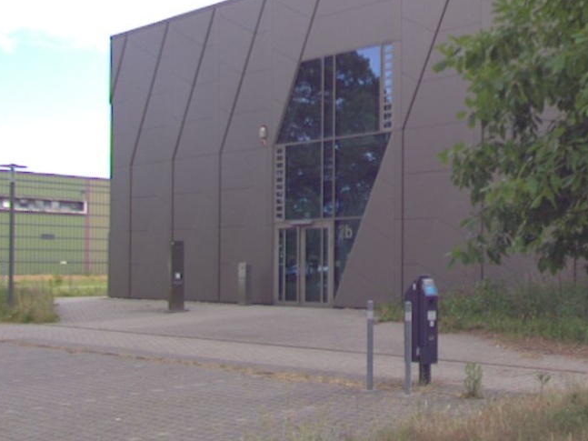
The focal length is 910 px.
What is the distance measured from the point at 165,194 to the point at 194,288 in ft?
12.2

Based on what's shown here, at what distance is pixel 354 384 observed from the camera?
11865 millimetres

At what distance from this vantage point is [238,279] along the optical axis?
3013 centimetres

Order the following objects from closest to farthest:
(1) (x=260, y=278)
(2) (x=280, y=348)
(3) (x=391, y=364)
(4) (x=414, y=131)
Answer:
(3) (x=391, y=364), (2) (x=280, y=348), (4) (x=414, y=131), (1) (x=260, y=278)

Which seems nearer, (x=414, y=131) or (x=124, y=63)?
(x=414, y=131)

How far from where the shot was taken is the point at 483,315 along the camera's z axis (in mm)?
19005

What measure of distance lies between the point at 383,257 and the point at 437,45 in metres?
20.0

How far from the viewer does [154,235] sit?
33833 mm

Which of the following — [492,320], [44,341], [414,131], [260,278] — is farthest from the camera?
[260,278]

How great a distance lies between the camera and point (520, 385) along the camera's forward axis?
11.2 meters

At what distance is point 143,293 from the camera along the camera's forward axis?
112 ft

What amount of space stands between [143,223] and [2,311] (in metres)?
8.70

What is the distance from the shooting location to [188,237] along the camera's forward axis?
32224 mm

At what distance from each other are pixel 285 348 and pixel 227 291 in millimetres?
14054

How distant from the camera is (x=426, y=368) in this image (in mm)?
13111

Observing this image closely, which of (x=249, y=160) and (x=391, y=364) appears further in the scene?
(x=249, y=160)

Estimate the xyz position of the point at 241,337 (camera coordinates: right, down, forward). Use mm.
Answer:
(-1034, 2357, 18916)

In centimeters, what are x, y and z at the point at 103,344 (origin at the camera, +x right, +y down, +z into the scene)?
(-373, 241, 1871)

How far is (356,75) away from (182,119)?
29.5 m

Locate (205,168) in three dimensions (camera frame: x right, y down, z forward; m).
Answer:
(-2.93, -1.71, 31.90)

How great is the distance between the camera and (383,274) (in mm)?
25203

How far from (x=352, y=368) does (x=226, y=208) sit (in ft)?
57.9

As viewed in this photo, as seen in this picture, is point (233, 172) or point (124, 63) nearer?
point (233, 172)
